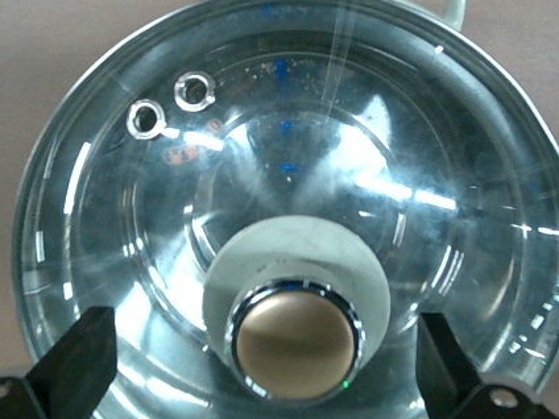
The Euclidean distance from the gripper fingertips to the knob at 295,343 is 1 cm.
